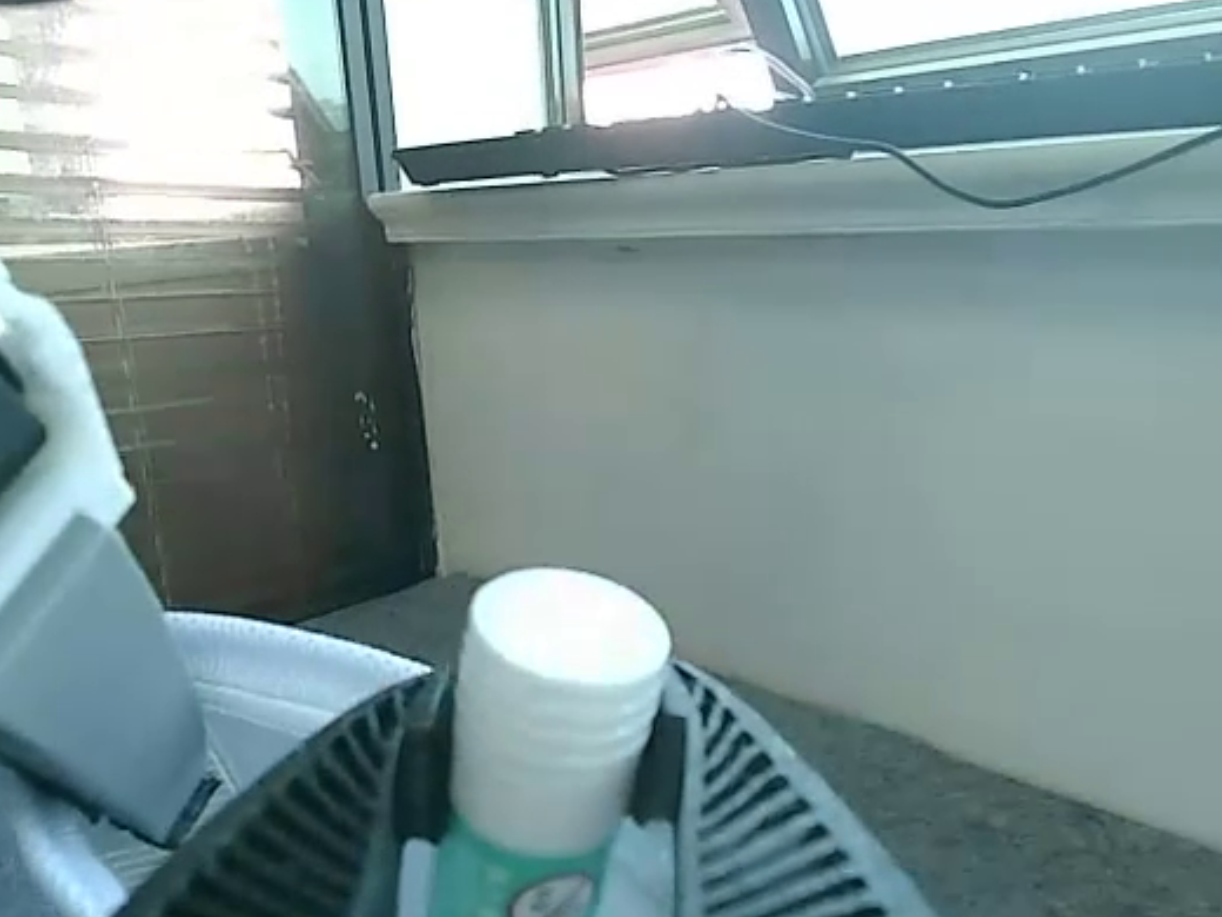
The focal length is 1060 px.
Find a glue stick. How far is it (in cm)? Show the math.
Pixel: (567, 650)
Edge pixels: (452, 795), (619, 823)
Apparent size = sqrt((619 - 452)^2 + (823 - 795)^2) = 169 px
Real size: about 1.9 cm
Distance = focal length * real size / apparent size = 1060 * 1.9 / 169 = 11.9 cm
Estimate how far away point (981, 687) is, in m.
0.488
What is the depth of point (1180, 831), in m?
0.439
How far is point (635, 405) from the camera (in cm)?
59.1
